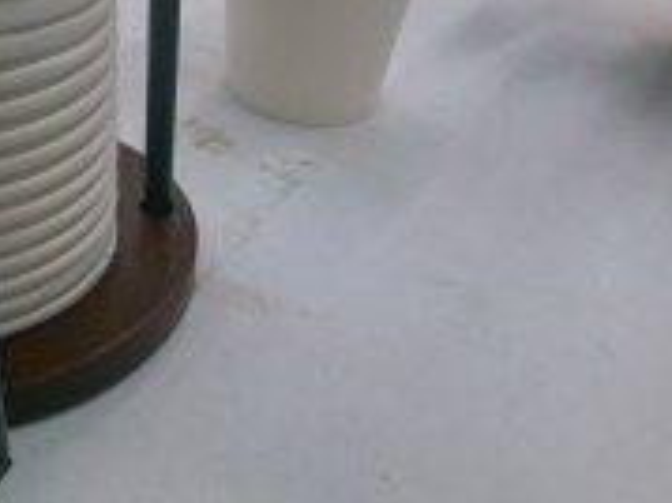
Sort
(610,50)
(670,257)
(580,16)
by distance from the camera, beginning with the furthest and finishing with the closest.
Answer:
1. (580,16)
2. (610,50)
3. (670,257)

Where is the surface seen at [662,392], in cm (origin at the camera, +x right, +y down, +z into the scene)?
(7.7, 3.4, 19.5)

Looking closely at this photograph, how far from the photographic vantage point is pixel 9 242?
0.471ft

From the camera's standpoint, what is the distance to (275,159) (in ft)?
0.827

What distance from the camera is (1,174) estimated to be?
0.446ft

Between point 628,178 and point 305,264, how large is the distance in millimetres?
133

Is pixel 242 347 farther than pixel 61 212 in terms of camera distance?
Yes

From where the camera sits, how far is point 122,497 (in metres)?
0.142

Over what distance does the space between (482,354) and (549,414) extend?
21 mm

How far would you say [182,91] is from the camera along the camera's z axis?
277 mm

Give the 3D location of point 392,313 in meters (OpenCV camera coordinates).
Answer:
(0.013, 0.015, 0.200)

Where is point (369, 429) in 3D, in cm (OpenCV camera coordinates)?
(0.7, 3.7, 16.7)

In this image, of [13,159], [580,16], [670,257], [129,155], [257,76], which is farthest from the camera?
[580,16]

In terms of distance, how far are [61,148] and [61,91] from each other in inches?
0.42

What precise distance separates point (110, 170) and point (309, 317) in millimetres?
57

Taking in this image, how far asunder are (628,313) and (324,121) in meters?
0.117

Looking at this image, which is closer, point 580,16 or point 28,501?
point 28,501

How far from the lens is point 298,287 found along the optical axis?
20.2 cm

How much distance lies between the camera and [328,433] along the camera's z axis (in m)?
0.164

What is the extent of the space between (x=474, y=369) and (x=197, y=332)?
0.064 m

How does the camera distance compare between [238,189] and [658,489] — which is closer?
[658,489]

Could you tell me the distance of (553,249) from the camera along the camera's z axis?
0.781 ft

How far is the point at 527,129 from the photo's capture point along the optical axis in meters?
0.302
